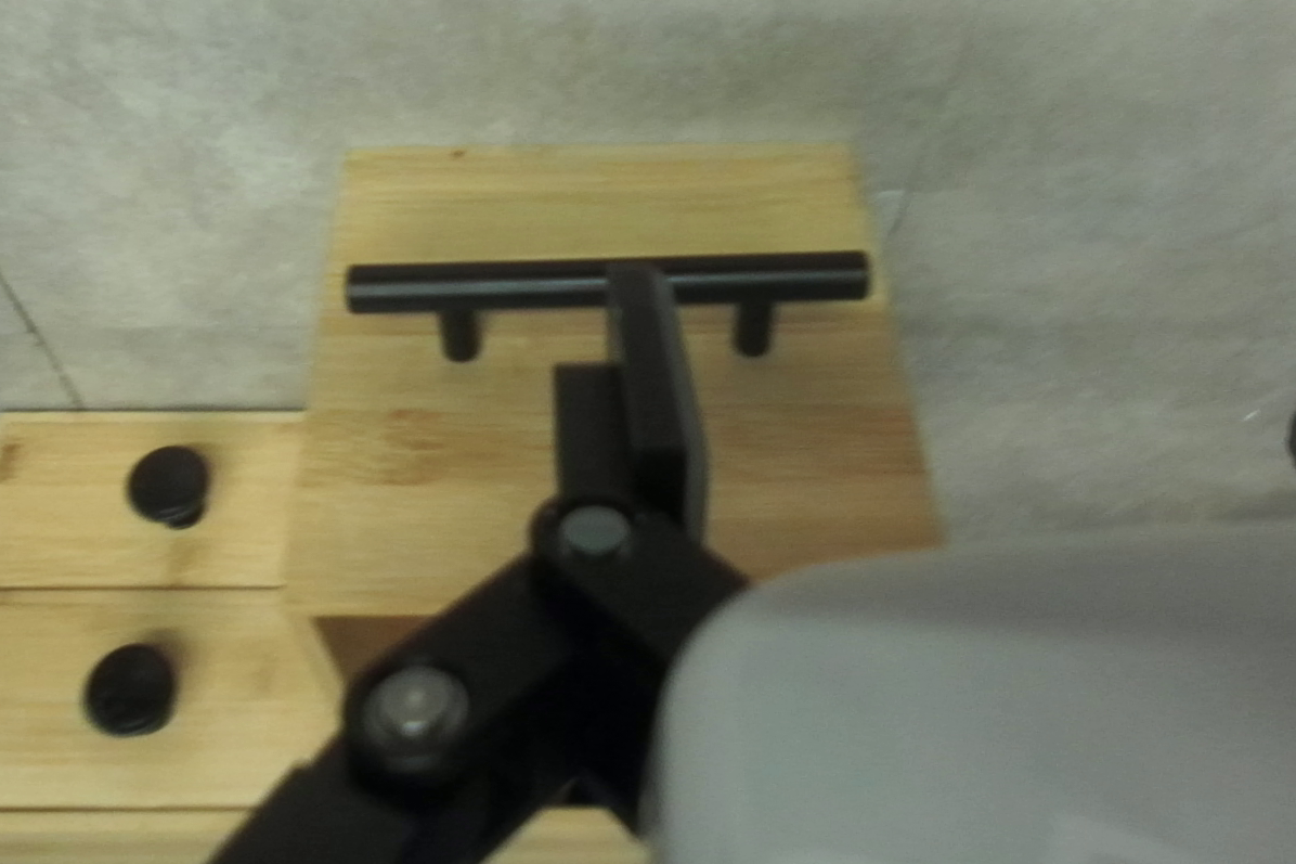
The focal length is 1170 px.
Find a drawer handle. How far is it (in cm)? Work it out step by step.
Position in the image: (133, 674)
Edges: (129, 645), (129, 736)
Apparent span = 736 - 645 = 91 px
Actual span ≈ 3.0 cm
Depth = focal length · actual span / apparent span = 1170 · 3.0 / 91 = 38.6 cm
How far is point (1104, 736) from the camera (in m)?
0.069
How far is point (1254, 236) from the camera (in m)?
0.394
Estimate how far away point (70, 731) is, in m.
0.411
